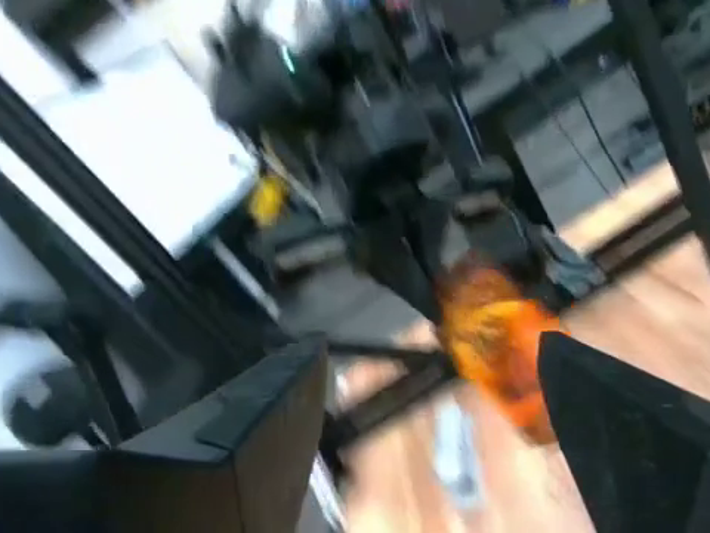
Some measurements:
> How far off is the surface at (111, 458) from whoever took this picture, in millimeters? Return JSON.
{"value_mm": 39}
> Which sits in front relative to the camera, the surface at (207, 193) or the surface at (417, 178)? Return JSON.
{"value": "surface at (417, 178)"}
> distance the surface at (17, 119) and the surface at (207, 193)
In millimeters, please. Return JSON.
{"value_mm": 2414}
> What's the camera's distance to the surface at (17, 119), in millimeters? Return JSON.
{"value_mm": 486}
> The surface at (0, 42) — depth, in millimeters? Return JSON.
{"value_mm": 2701}
> How far off is the surface at (111, 458) from the surface at (397, 444), in millimeters? Return JSON.
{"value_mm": 646}
> So which is further, the surface at (629, 447) or the surface at (397, 444)? Return JSON.
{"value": "surface at (397, 444)"}
> how far away is the surface at (629, 447) from the surface at (417, 178)
In millimeters, please. Return JSON.
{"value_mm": 270}
